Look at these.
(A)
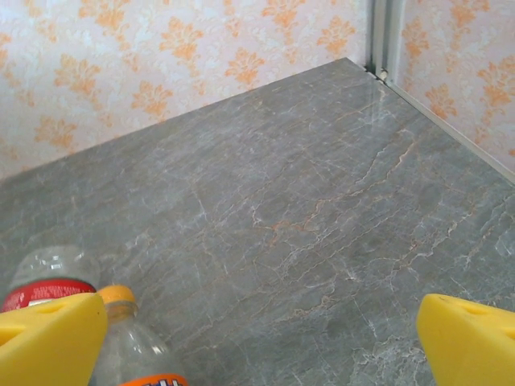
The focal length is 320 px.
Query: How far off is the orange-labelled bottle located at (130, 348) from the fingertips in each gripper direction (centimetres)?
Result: 8.4 cm left, 10.5 cm down, 6.6 cm forward
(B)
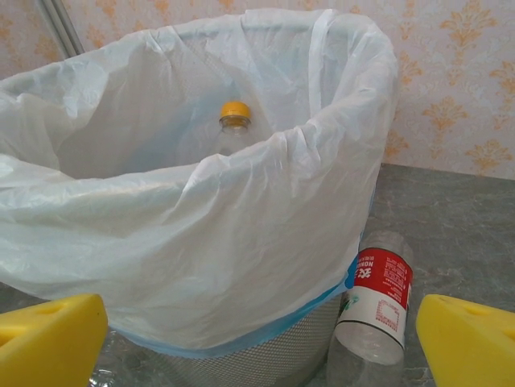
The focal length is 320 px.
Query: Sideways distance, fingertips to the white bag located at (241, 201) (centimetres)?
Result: 0.7 cm left
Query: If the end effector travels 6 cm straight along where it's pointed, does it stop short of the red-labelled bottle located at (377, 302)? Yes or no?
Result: yes
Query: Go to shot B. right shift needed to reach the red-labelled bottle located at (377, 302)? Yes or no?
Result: yes
